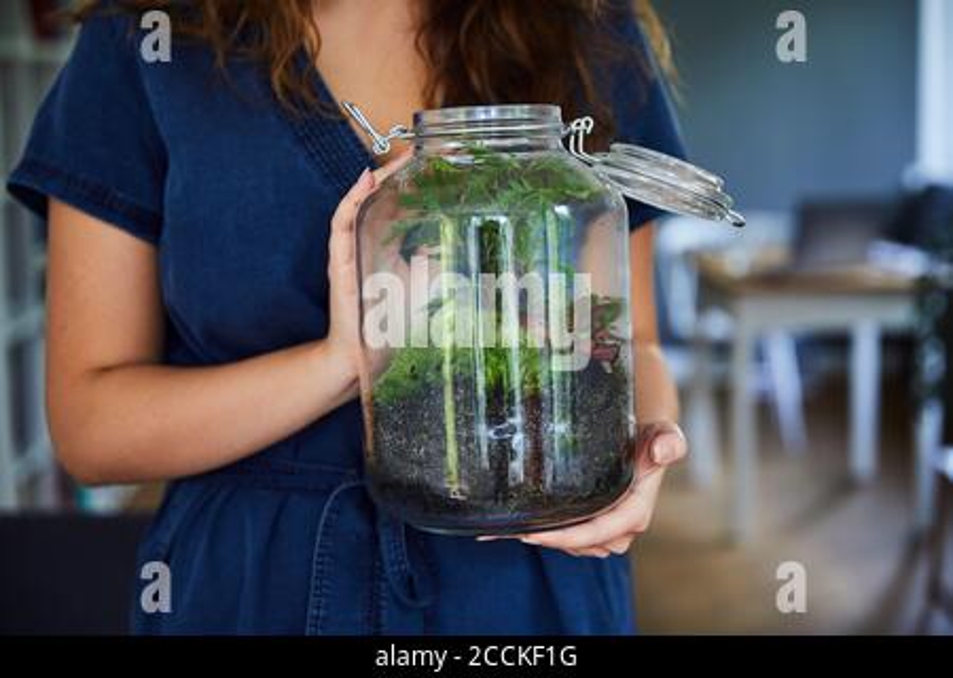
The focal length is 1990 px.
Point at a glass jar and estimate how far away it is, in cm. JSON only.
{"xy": [502, 316], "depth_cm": 129.6}
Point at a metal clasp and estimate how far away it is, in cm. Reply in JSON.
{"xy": [373, 132], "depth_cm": 137.4}
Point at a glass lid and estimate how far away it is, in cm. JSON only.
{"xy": [657, 179], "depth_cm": 133.6}
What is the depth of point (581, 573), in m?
1.601
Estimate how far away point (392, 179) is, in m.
1.339
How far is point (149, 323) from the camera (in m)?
1.538
